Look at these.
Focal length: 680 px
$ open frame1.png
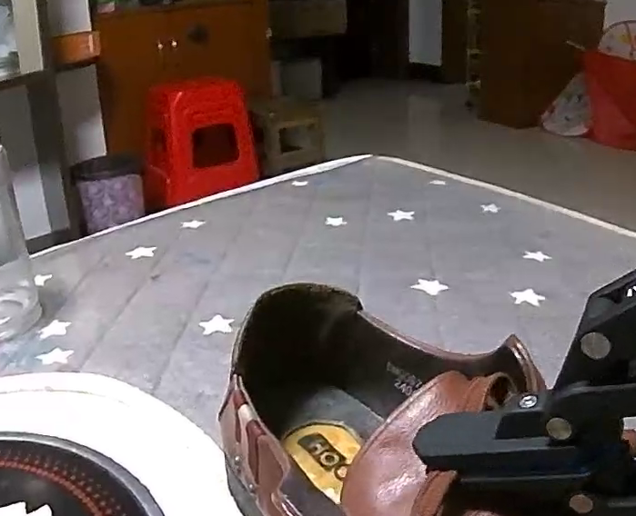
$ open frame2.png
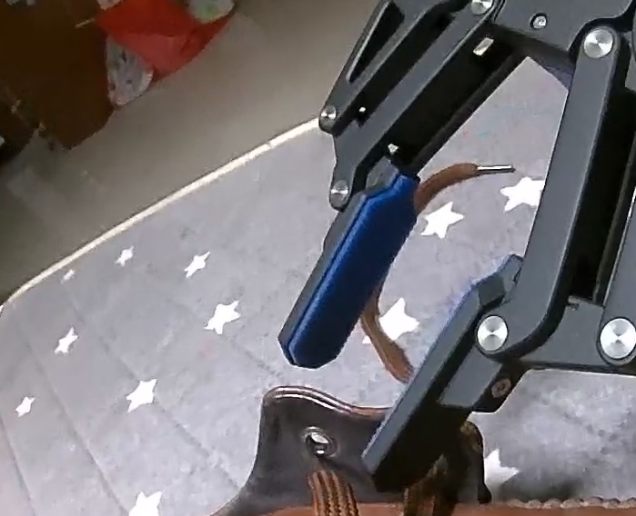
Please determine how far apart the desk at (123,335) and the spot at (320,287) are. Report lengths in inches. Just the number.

11.1

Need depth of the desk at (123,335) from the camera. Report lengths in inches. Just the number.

16.8

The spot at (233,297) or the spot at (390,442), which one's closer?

spot at (390,442)

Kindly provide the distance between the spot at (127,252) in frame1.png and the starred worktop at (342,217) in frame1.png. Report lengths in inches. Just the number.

7.4

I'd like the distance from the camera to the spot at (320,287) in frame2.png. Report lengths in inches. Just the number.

7.0

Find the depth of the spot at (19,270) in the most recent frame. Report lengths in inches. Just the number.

112.1

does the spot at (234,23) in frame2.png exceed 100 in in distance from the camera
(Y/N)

Y

